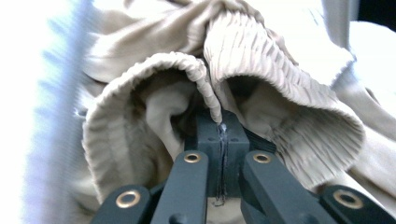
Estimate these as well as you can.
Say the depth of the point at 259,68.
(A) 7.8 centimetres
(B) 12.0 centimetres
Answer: (A)
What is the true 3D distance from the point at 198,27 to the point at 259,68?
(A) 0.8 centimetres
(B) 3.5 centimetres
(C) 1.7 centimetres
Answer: (B)
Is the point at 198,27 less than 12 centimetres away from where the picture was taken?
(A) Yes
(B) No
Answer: (A)
